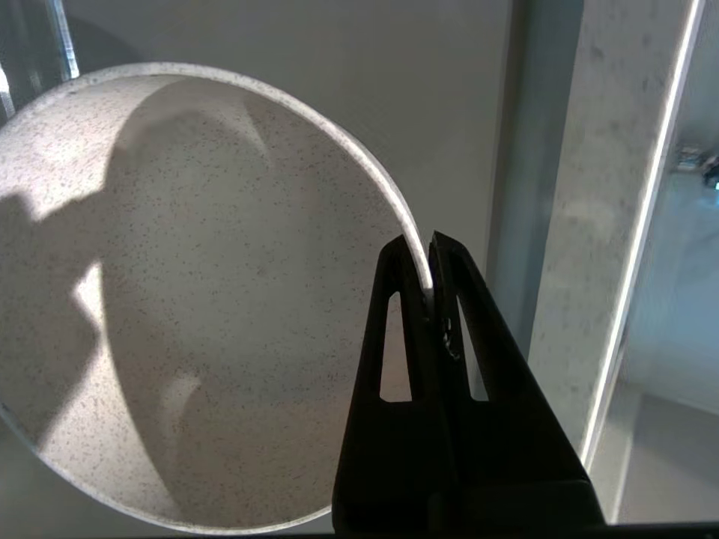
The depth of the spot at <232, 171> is 16 cm.
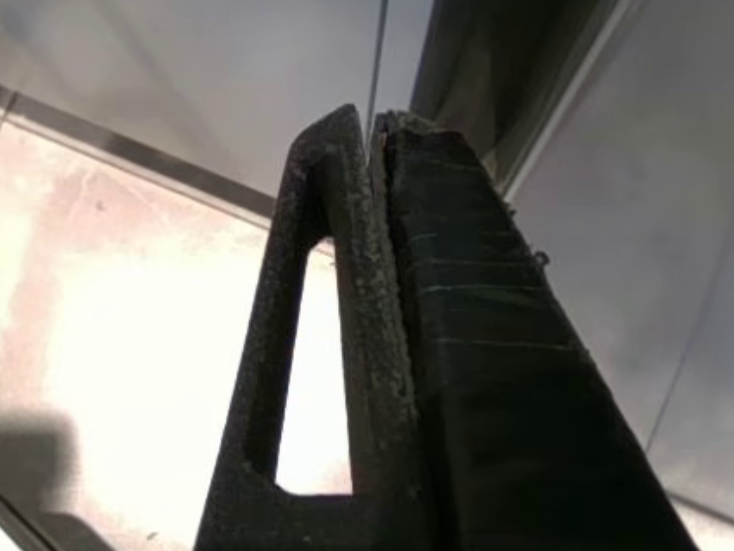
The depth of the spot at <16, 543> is 66 cm.
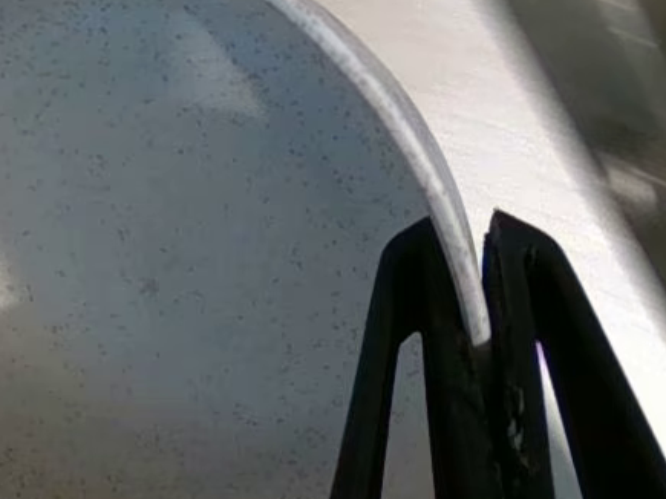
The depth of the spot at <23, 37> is 15 cm.
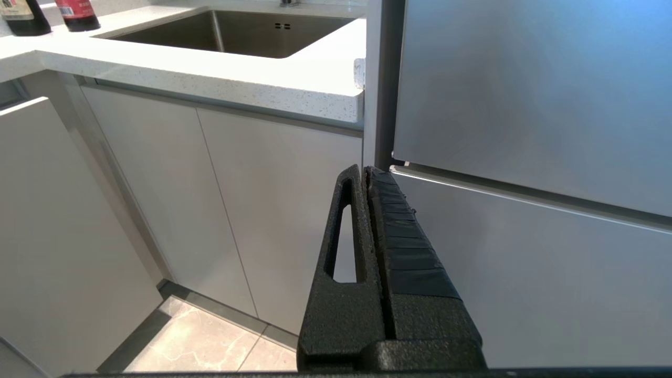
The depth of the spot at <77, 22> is 74 cm.
